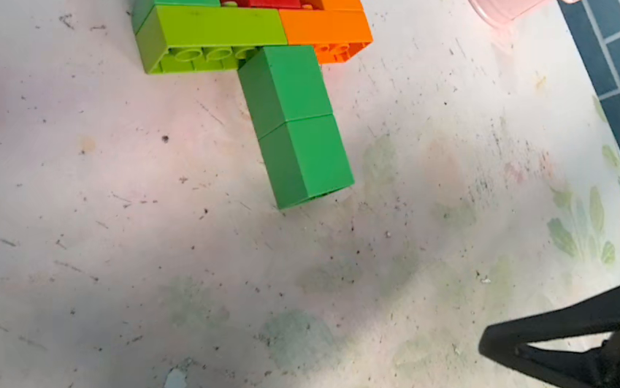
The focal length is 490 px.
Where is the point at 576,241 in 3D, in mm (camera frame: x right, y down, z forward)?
(264, 46, 447)

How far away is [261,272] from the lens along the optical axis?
0.897 ft

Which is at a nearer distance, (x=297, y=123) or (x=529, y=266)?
(x=297, y=123)

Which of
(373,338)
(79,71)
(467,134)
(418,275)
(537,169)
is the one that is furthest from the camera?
(537,169)

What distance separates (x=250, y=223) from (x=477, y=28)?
28.7 centimetres

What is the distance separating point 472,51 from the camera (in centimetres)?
41.4

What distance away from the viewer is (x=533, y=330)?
17.5cm

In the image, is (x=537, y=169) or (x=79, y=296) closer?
(x=79, y=296)

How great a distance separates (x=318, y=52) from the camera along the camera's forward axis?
0.983 feet

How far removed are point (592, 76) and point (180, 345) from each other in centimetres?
60.3

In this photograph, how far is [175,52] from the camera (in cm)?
25.2

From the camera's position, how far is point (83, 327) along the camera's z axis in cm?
22.9

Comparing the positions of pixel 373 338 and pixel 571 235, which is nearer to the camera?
pixel 373 338

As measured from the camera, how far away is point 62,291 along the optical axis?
0.747ft

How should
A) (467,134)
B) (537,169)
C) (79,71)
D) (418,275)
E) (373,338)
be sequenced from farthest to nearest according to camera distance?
(537,169) → (467,134) → (418,275) → (373,338) → (79,71)

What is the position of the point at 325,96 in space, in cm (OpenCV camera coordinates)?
(1.0, -5.1, 27.6)

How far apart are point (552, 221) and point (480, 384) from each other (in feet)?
0.57

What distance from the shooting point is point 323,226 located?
0.978 feet

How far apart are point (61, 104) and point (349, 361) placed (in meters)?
0.19

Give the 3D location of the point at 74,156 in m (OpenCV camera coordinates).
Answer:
(-0.099, -0.016, 0.239)

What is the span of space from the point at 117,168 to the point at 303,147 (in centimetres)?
8.5

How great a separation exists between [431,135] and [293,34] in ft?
0.47

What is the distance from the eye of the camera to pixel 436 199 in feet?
1.16
